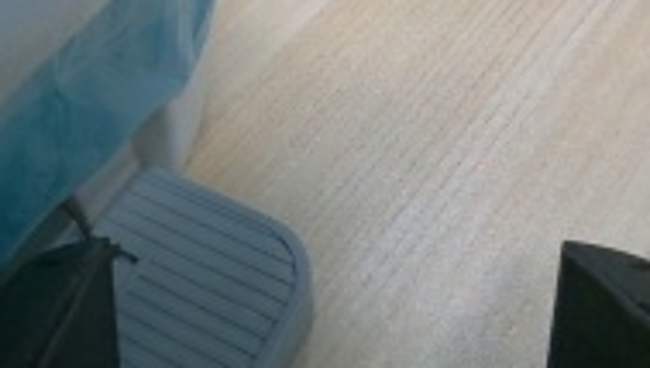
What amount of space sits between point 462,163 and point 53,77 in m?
0.078

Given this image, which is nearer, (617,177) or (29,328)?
(29,328)

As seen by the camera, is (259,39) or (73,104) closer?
(73,104)

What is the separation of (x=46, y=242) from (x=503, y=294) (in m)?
0.074

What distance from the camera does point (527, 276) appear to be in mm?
127

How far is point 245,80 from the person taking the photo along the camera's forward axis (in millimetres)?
158

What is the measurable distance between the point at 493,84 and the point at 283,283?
64mm

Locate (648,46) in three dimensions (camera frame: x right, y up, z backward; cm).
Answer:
(6.5, 2.7, -15.7)

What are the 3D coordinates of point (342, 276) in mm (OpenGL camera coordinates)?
(3, -16, -128)

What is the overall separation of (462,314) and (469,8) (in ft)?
0.244

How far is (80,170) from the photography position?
10.7 cm

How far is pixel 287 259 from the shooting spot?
0.397ft

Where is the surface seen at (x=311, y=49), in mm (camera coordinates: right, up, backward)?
(-3, 28, -162)

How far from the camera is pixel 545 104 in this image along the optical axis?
0.149 meters

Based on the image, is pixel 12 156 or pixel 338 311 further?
pixel 338 311

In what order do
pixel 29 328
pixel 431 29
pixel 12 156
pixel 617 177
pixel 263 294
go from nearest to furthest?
pixel 29 328 < pixel 12 156 < pixel 263 294 < pixel 617 177 < pixel 431 29

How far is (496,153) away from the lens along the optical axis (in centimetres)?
14.3

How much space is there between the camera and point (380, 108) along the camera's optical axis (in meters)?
0.151

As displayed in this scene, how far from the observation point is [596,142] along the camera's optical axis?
0.143 metres

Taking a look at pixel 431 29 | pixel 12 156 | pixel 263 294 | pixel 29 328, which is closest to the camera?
pixel 29 328

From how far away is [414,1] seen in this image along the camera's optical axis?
0.169 metres

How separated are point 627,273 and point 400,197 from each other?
0.056 m

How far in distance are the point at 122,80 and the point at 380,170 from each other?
0.181 ft
